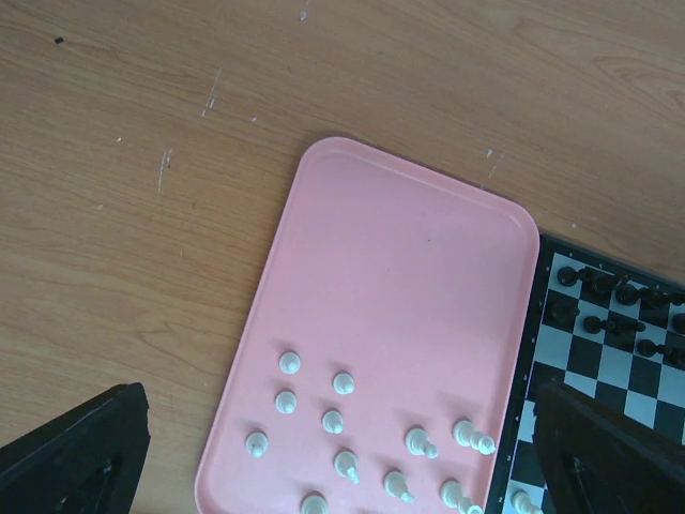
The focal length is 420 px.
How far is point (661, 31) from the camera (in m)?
0.45
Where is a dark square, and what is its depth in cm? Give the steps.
Position in the image: (585, 352)
Opposite edges: (581, 374), (588, 340)
Size in the image = √((588 − 581)² + (374 − 340)²) = 35 px
True size ≈ 2.9 cm
Distance from the camera = focal length × true size / size in the image = 420 × 2.9 / 35 = 34.8 cm
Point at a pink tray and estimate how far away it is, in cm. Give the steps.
Position in the image: (396, 283)
Opposite edges: (249, 317), (506, 401)
Size in the image = √((506 − 249)² + (401 − 317)²) = 270 px
True size ≈ 21.9 cm
Distance from the camera = focal length × true size / size in the image = 420 × 21.9 / 270 = 34.1 cm
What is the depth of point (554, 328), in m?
0.36
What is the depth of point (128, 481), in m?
0.09
